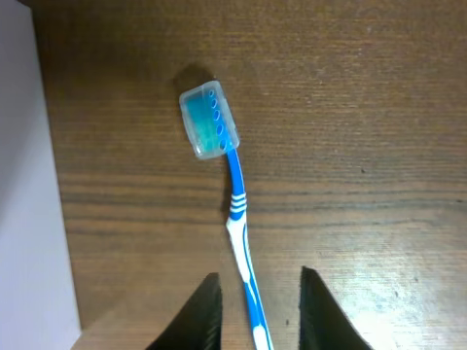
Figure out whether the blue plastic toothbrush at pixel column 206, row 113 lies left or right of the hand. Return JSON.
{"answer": "left"}
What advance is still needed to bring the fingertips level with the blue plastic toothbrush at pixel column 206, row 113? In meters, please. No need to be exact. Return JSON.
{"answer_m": 0.08}
